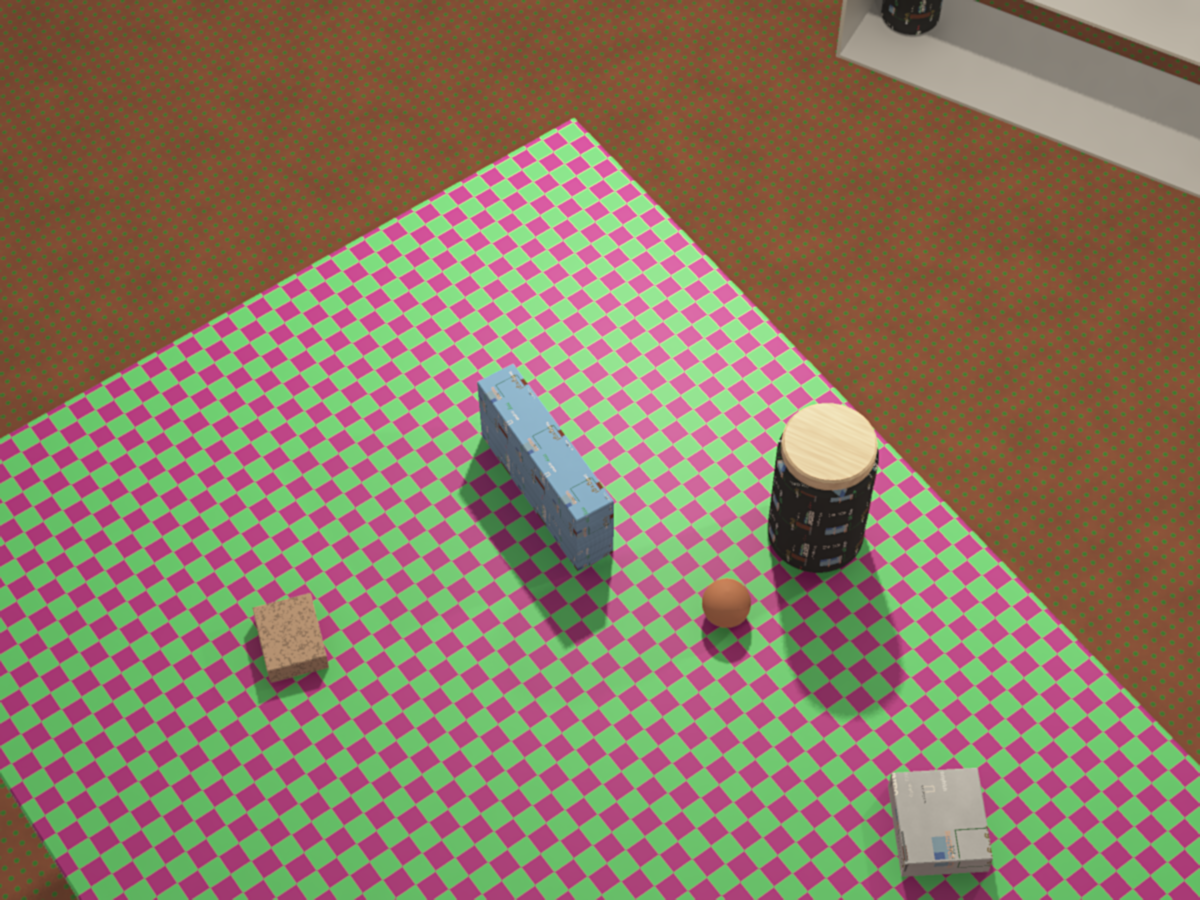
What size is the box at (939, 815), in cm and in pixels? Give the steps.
Real size ≈ 8.4 cm
Endpoints: (933, 771), (947, 873)
Size in the image = √((947 - 933)² + (873 - 771)²) = 103 px
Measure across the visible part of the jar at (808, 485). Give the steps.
Real size ≈ 8.4 cm
Endpoints: (773, 479), (871, 497)
Size in the image = √((871 - 773)² + (497 - 479)²) = 100 px
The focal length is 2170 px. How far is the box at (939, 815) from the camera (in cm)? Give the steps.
Depth = focal length × real size / size in the image = 2170 × 8.4 / 103 = 177.0 cm
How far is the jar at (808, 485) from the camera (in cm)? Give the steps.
Depth = focal length × real size / size in the image = 2170 × 8.4 / 100 = 182.3 cm
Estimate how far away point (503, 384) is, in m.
1.921
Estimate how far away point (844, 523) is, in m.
1.845
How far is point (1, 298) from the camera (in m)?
2.951
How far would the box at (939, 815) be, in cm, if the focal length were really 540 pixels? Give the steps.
Depth = focal length × real size / size in the image = 540 × 8.4 / 103 = 44.0 cm
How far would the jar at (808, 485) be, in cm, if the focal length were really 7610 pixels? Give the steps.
Depth = focal length × real size / size in the image = 7610 × 8.4 / 100 = 639.2 cm
